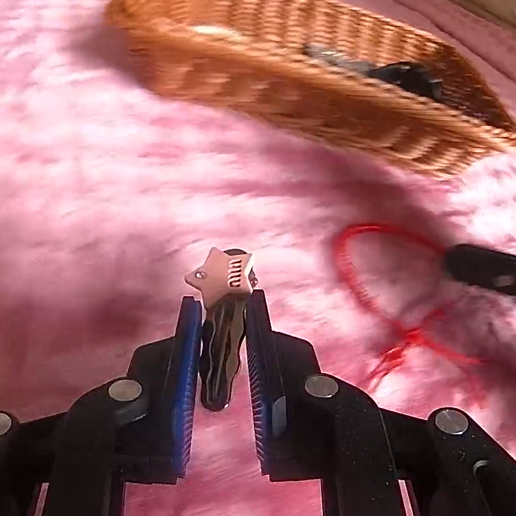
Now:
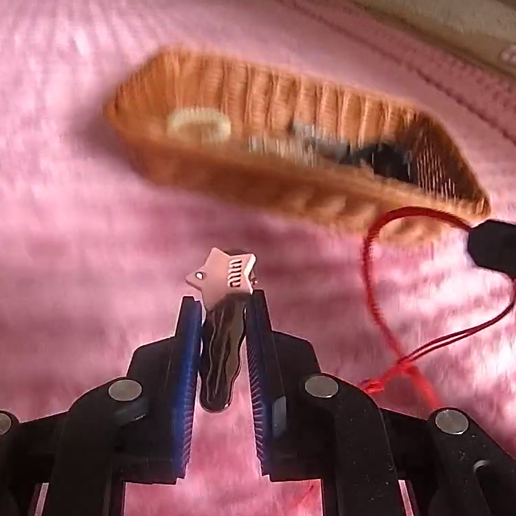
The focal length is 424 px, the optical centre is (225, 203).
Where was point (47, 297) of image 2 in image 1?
[34, 209]
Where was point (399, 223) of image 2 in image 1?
[428, 148]
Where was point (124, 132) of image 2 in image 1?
[132, 29]
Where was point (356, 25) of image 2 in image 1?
out of view
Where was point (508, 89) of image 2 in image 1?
out of view
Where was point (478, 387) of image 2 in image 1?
out of view
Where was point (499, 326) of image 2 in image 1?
out of view
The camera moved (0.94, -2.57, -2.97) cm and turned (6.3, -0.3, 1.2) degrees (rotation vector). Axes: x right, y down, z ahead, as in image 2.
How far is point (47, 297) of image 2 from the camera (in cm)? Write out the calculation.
In image 1: (34, 209)
Lens distortion: too large to triangulate
Depth by eye ≈ 20.5 cm
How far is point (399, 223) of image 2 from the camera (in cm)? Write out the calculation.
In image 1: (428, 148)
Lens distortion: too large to triangulate
Depth by eye ≈ 28.3 cm
